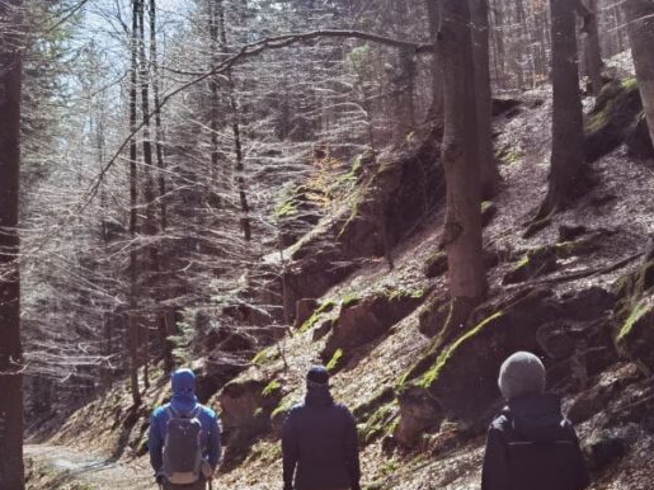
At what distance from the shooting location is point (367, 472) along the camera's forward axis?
11859 mm

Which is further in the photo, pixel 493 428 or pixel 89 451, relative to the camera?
pixel 89 451

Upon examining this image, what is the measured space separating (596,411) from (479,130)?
10.6m

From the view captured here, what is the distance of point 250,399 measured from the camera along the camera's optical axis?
1908 cm

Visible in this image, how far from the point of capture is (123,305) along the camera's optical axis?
73.8 ft

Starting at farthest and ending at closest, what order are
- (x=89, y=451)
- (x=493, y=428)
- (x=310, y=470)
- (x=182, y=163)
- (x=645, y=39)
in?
1. (x=89, y=451)
2. (x=182, y=163)
3. (x=645, y=39)
4. (x=310, y=470)
5. (x=493, y=428)

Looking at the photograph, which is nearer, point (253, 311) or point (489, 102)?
point (489, 102)

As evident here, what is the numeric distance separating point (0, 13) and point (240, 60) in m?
5.03

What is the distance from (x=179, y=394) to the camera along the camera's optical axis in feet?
23.5

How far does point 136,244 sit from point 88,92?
9.24m

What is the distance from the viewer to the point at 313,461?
22.0 ft

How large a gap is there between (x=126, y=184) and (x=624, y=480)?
16.8 m

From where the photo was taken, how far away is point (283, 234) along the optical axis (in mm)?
26430

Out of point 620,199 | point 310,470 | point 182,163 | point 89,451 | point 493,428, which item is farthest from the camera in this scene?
point 89,451

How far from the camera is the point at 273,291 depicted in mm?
23468

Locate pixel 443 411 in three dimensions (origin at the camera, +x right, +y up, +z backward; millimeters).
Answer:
(1466, -2100, -11242)

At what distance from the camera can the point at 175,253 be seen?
2466 centimetres

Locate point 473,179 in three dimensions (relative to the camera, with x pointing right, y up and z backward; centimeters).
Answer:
(192, 86, -1191)

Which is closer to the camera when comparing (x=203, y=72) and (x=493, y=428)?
(x=493, y=428)

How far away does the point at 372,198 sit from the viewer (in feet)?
75.8

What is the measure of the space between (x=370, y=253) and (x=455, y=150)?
1212 cm

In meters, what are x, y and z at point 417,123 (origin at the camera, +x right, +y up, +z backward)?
(2.61, 3.52, -26.28)

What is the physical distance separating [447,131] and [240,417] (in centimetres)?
948
